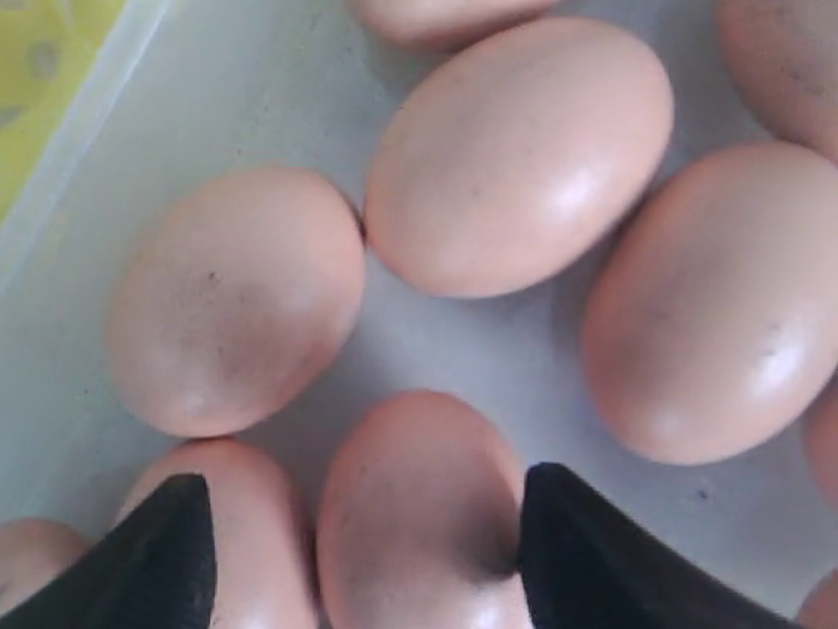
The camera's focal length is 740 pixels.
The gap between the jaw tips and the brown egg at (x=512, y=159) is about 6 centimetres.
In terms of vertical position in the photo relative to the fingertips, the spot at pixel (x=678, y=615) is further down.
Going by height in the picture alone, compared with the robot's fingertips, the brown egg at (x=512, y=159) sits higher.
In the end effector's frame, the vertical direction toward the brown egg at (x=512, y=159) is up.
